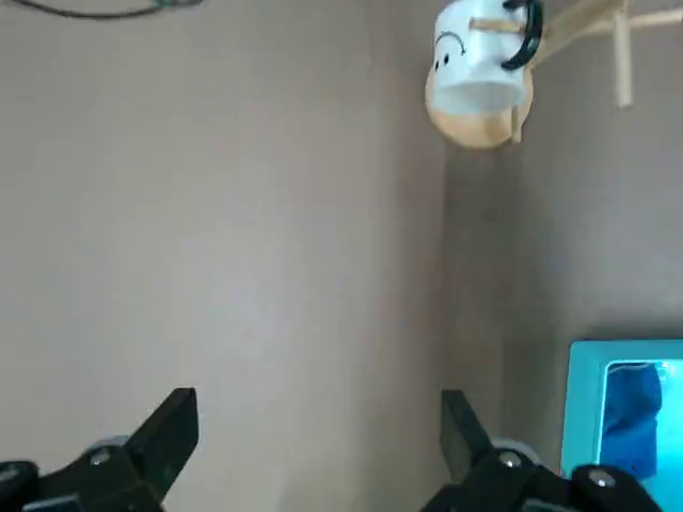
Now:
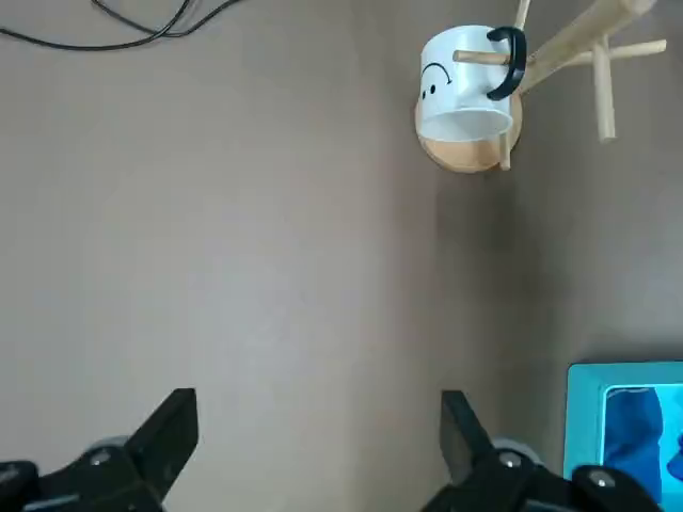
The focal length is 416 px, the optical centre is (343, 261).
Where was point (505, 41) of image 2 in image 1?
[521, 9]
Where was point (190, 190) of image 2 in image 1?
[198, 163]
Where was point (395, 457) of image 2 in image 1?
[398, 429]
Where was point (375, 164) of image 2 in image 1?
[383, 139]
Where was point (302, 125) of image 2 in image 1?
[311, 98]
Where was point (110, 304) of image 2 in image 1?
[119, 276]
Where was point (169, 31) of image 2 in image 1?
[178, 1]
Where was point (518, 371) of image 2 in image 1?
[521, 347]
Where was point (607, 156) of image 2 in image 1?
[617, 133]
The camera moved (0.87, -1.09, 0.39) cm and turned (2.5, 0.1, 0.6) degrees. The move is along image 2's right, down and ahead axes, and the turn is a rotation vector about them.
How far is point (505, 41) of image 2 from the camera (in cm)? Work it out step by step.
Same point in image 1: (521, 9)
Lens distortion: small
Corrected for the turn = (521, 9) rotated by (-2.5, -0.1, -0.6) degrees = (513, 32)
Parallax in y = 32 − 41 = -9 px, too small to triangulate
Depth ≈ 36.6 cm
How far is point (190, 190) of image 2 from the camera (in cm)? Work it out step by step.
Same point in image 1: (198, 163)
Lens distortion: small
Corrected for the turn = (198, 163) rotated by (-2.5, -0.1, -0.6) degrees = (198, 183)
Parallax in x = 198 − 190 = 8 px, too small to triangulate
Depth ≈ 59.5 cm
